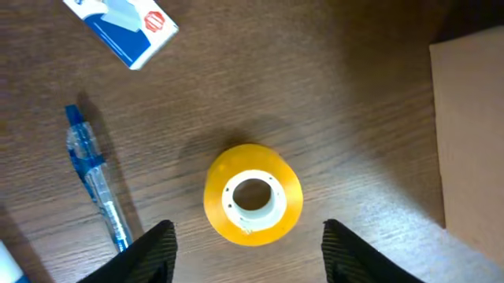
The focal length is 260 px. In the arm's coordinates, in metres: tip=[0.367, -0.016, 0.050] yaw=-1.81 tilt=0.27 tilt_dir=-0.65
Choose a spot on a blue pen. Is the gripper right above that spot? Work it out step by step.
Blue pen: pixel (98, 189)
Spot straight below the gripper: (241, 189)
Gap right in the picture ~ -0.077 m
Gap up in the picture ~ -0.001 m
Picture right, in the arm's axes = (cos(yaw), sin(yaw)) = (cos(-1.81), sin(-1.81)) = (-0.237, -0.972)
Picture up, in the arm's axes = (-sin(yaw), cos(yaw)) = (0.972, -0.237)
Move = gap right * picture right + gap up * picture up = -0.077 * (-0.237, -0.972) + (-0.001) * (0.972, -0.237) = (0.017, 0.075) m
Target = tip + move = (0.367, -0.016) + (0.017, 0.075) = (0.384, 0.059) m
Length of the move = sqrt(0.017**2 + 0.075**2) = 0.077 m
Lined up (within 0.02 m)? 0.077 >= 0.02, so no
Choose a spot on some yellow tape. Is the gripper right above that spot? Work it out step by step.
Yellow tape: pixel (252, 195)
Spot straight below the gripper: (241, 189)
Gap right in the picture ~ 0.008 m
Gap up in the picture ~ -0.011 m
Picture right, in the arm's axes = (cos(yaw), sin(yaw)) = (cos(-1.81), sin(-1.81)) = (-0.237, -0.972)
Picture up, in the arm's axes = (-sin(yaw), cos(yaw)) = (0.972, -0.237)
Move = gap right * picture right + gap up * picture up = 0.008 * (-0.237, -0.972) + (-0.011) * (0.972, -0.237) = (-0.013, -0.005) m
Target = tip + move = (0.367, -0.016) + (-0.013, -0.005) = (0.354, -0.021) m
Length of the move = sqrt((-0.013)**2 + (-0.005)**2) = 0.014 m
Lined up (within 0.02 m)? 0.014 < 0.02, so yes
